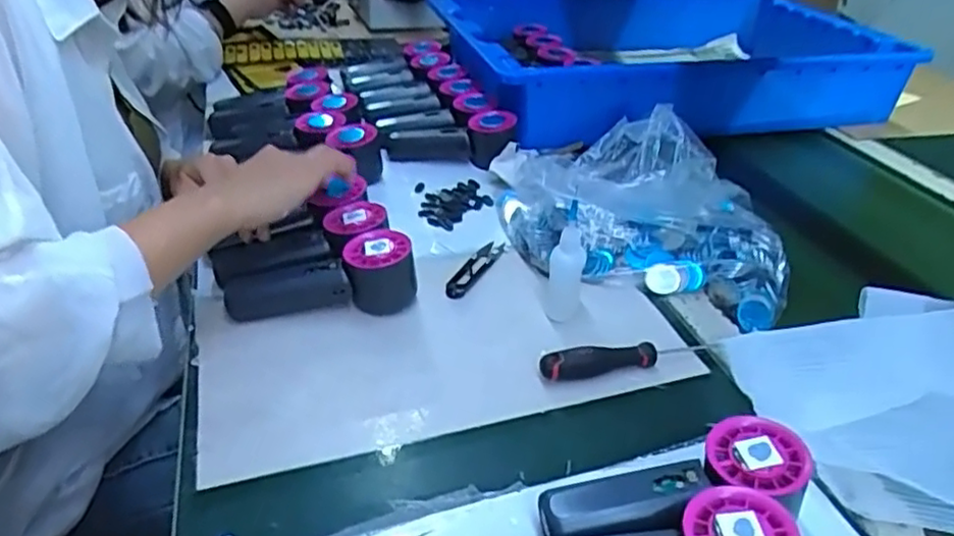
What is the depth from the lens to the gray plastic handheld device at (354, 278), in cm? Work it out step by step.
Edge pixels: (224, 287), (416, 278)
True span parallel to the image plane: about 16.3 cm
Span in pixels = sqrt((416 - 224)^2 + (287 - 278)^2) = 192 px
Focal length: about 680 px
Distance = focal length * true span / span in pixels = 680 * 16.3 / 192 = 57.7 cm
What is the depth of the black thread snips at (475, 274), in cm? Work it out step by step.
Edge pixels: (504, 243), (451, 298)
True span parallel to the image plane: about 7.1 cm
Span in pixels = sqrt((504 - 451)^2 + (298 - 243)^2) = 76 px
Distance = focal length * true span / span in pixels = 680 * 7.1 / 76 = 63.5 cm
